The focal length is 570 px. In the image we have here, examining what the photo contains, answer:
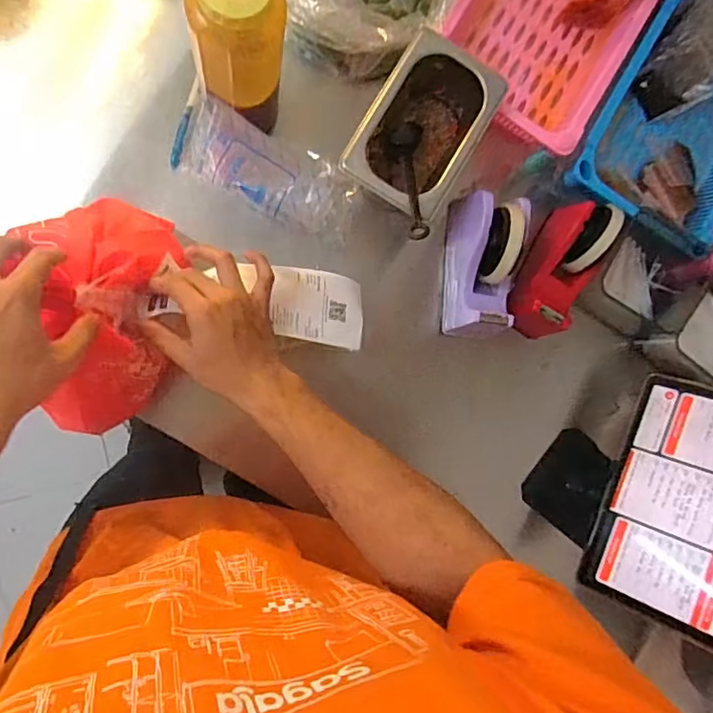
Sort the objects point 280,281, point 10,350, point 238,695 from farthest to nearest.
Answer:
point 280,281 → point 10,350 → point 238,695

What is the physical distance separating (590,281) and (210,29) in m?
0.46

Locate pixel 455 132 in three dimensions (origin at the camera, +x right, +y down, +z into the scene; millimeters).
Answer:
(113, -256, 650)

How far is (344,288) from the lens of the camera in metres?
0.59

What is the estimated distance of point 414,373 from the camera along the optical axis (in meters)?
0.70

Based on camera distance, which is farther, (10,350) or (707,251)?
(707,251)

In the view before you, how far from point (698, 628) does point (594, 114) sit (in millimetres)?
554

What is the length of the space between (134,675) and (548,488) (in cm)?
54.4

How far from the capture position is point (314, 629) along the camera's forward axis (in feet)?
1.11

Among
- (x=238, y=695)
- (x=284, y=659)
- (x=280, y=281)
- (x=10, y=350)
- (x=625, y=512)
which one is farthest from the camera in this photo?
(x=625, y=512)

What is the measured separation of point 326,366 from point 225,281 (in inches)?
10.06

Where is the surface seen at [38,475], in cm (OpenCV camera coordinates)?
(-71.8, 26.9, 126.9)

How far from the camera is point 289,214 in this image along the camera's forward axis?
60.1 cm

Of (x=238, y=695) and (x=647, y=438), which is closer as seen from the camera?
(x=238, y=695)

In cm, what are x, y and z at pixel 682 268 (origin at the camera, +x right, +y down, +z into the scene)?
(38.1, -10.2, 66.8)

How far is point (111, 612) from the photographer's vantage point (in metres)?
0.32

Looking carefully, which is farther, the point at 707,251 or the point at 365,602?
the point at 707,251

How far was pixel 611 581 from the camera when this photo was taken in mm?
605

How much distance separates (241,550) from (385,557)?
0.357 feet

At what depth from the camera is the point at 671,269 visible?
679 mm

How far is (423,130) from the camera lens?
0.65 meters

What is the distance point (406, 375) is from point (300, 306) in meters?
0.20

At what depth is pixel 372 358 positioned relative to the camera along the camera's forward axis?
2.347ft
